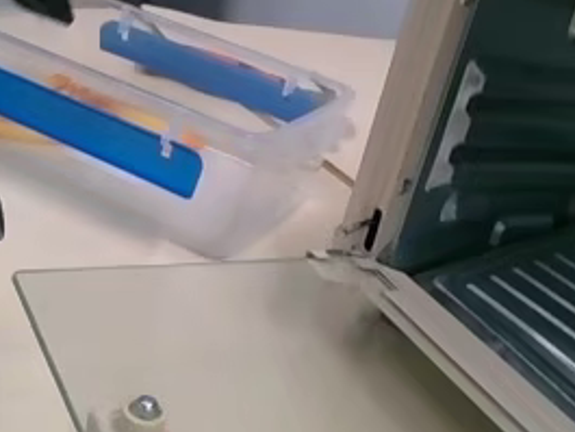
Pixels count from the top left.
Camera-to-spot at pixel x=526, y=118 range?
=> About 14.3 inches
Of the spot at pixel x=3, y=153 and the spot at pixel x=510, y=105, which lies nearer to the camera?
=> The spot at pixel x=510, y=105
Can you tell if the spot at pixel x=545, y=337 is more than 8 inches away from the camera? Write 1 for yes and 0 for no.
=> 1
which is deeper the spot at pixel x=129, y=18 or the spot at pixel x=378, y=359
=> The spot at pixel x=129, y=18
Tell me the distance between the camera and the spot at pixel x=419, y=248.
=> About 14.4 inches
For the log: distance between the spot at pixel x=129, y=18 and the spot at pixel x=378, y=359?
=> About 10.2 inches
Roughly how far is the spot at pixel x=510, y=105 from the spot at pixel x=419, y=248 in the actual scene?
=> About 2.8 inches
